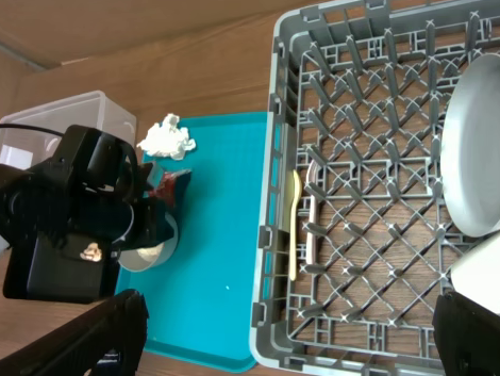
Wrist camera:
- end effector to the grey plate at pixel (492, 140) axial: 27.8 centimeters
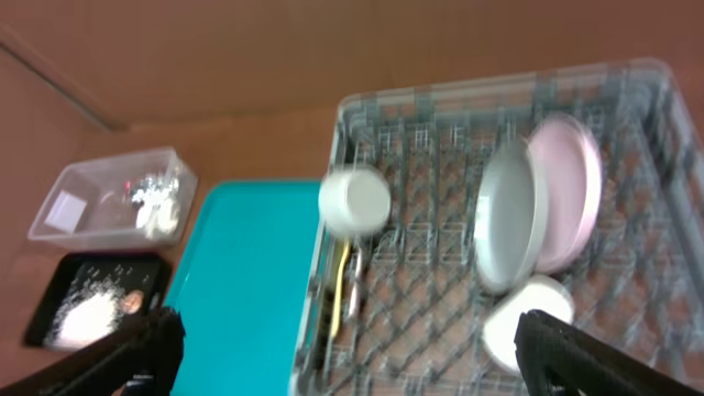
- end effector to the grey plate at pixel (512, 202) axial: 34.7 centimeters
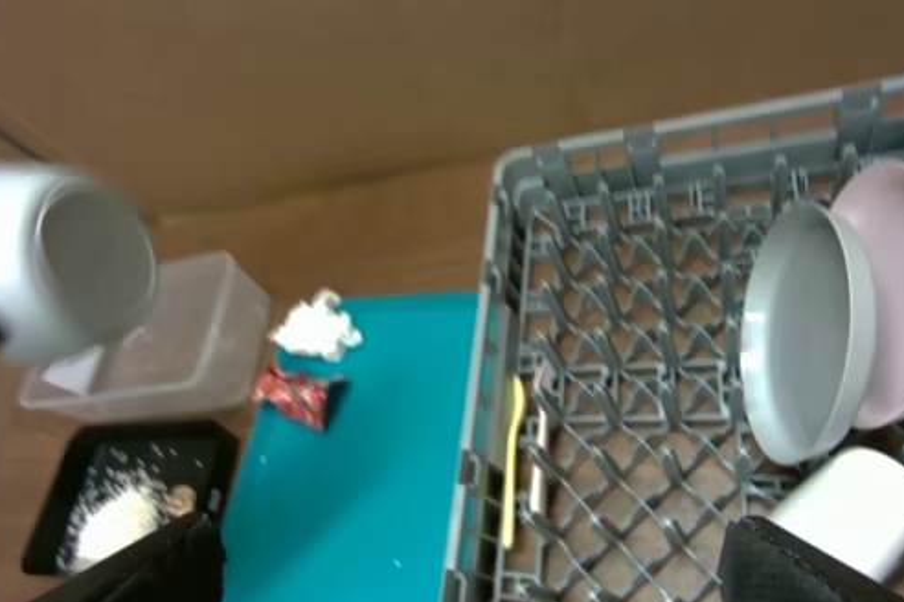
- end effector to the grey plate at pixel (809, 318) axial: 32.8 centimeters
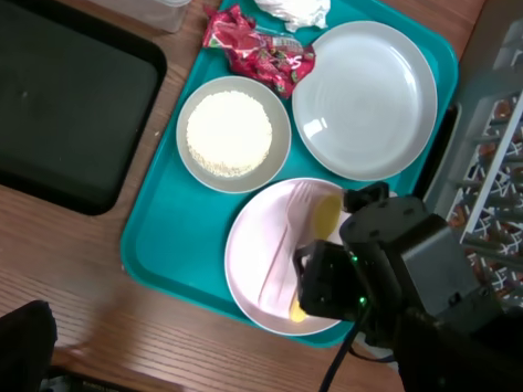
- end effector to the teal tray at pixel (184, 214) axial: 28.8 centimeters
